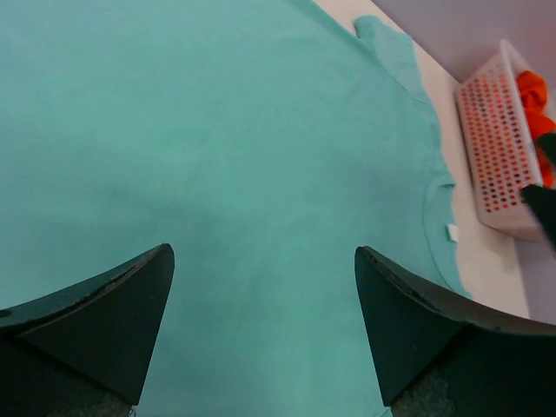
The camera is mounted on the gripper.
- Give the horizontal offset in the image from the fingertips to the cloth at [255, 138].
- Close to 1.6 centimetres left.
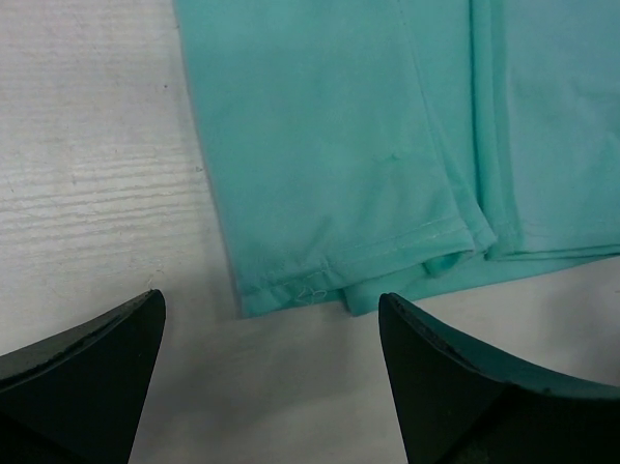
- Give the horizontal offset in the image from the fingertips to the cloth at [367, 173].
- Close to 3.9 centimetres right.
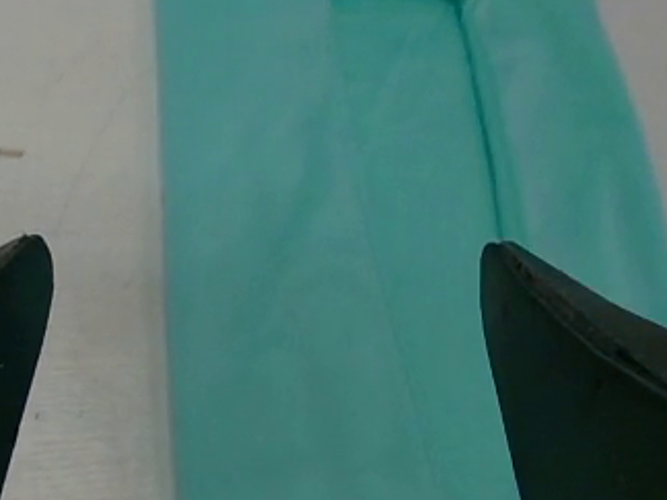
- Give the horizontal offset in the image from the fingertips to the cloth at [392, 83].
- Close to 5.0 centimetres right.
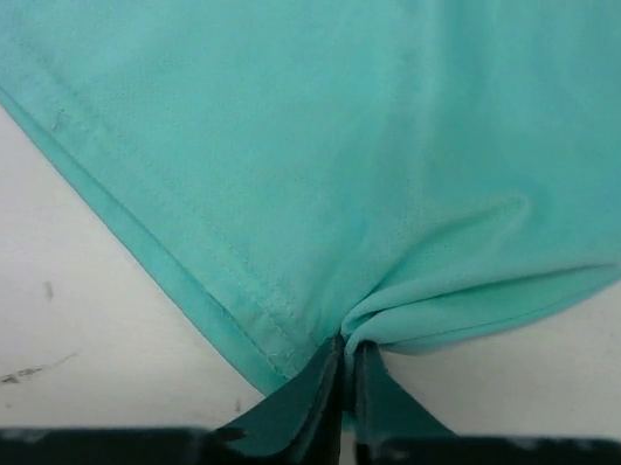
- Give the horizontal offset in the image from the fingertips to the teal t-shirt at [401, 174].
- Close to 1.6 centimetres right.
